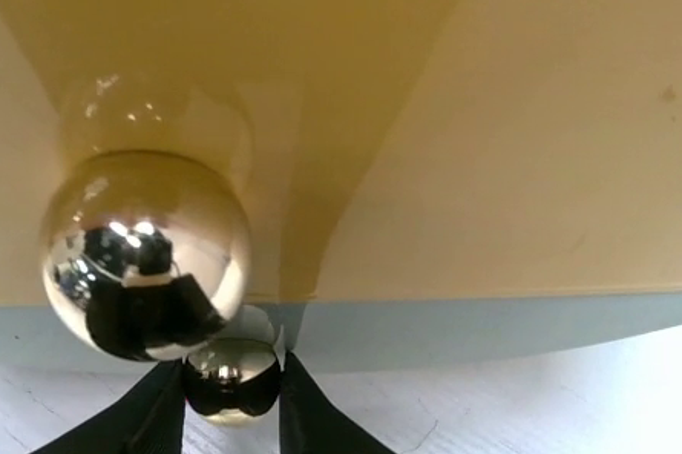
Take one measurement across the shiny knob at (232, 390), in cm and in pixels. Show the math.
Real size ≈ 1.9 cm
Edges: (232, 339), (232, 424)
Size in the image = 424 − 339 = 85 px
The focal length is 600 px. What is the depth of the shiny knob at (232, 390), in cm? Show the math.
Depth = focal length × real size ÷ size in the image = 600 × 1.9 ÷ 85 = 13.4 cm
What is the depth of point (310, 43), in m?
0.068
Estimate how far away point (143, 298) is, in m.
0.073
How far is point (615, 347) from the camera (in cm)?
18.8
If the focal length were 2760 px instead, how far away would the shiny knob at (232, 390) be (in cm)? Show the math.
Depth = focal length × real size ÷ size in the image = 2760 × 1.9 ÷ 85 = 61.7 cm
